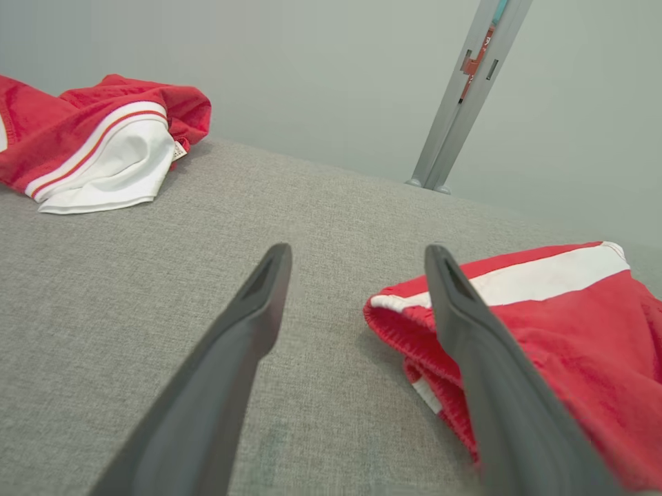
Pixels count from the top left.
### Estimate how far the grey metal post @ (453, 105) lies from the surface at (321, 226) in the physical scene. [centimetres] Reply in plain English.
Best guess: 47.3 cm.

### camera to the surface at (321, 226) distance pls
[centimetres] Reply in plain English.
It's 29.2 cm away.

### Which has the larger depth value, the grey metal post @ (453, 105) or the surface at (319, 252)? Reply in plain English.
The grey metal post @ (453, 105) is farther.

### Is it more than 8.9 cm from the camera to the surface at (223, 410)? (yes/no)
No

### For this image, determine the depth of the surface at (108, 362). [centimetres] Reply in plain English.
The camera is 17.5 cm from the surface at (108, 362).

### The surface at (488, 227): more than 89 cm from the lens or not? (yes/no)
No

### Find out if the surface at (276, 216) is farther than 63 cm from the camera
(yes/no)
No

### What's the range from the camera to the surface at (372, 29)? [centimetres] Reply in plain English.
55.0 cm, roughly.

